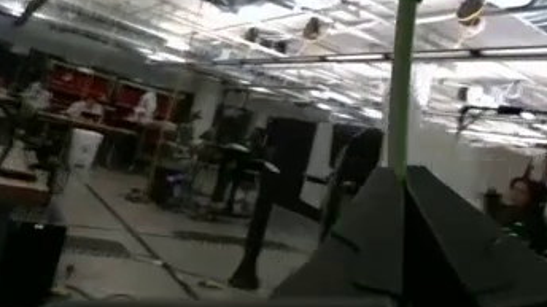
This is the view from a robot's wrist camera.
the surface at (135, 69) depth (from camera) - 510 cm.
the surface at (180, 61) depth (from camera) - 515 cm.
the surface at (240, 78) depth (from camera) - 521 cm.
